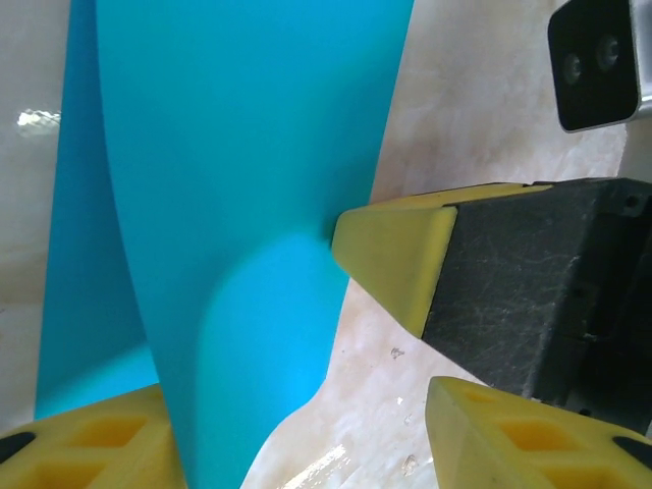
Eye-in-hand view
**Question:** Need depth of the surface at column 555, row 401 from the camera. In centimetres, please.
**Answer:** approx. 9.9 centimetres

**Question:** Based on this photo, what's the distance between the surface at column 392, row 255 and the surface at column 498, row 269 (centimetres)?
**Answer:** approx. 2.4 centimetres

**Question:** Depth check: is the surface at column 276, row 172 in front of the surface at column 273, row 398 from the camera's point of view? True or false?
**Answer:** true

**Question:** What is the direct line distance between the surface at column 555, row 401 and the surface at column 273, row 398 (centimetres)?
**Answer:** approx. 8.7 centimetres

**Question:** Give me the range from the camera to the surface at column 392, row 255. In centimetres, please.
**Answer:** approx. 10.0 centimetres

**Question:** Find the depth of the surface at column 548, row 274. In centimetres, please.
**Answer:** approx. 8.9 centimetres

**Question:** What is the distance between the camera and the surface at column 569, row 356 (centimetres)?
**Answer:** approx. 9.6 centimetres

